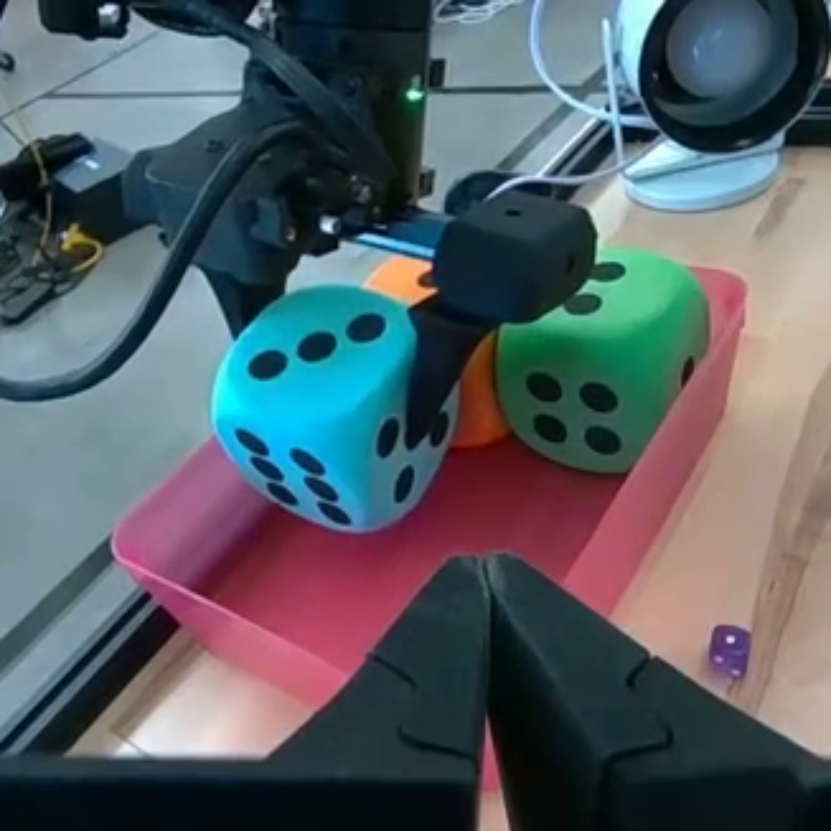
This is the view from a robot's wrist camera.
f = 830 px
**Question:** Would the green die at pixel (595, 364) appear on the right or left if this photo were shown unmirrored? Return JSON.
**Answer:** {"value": "right"}

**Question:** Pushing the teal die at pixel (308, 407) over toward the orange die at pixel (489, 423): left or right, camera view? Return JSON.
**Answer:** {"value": "right"}

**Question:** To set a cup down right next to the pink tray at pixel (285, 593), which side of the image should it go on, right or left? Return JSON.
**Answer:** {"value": "left"}

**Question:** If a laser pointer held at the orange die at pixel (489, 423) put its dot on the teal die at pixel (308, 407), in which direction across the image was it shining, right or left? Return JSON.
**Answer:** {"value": "left"}

